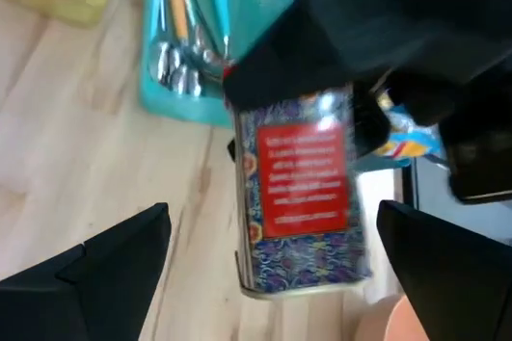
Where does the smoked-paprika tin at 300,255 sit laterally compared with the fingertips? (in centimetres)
right by 0.6
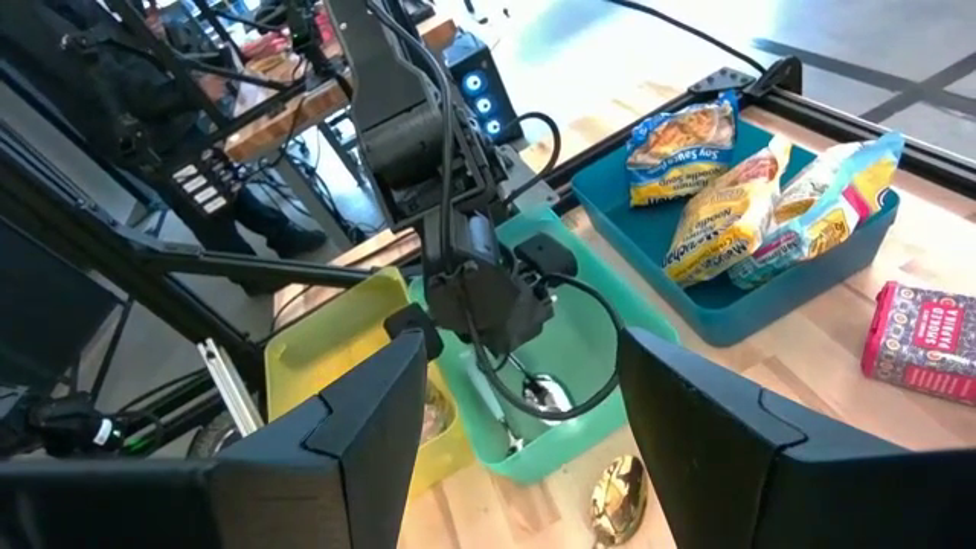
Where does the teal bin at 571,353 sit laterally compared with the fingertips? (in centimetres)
right by 7.5
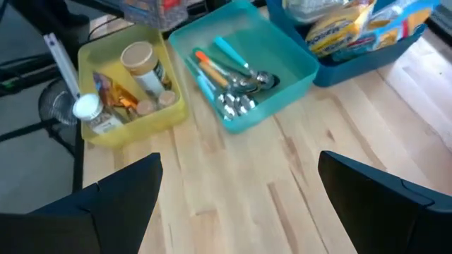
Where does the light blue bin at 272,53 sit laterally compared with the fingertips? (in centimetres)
right by 9.0
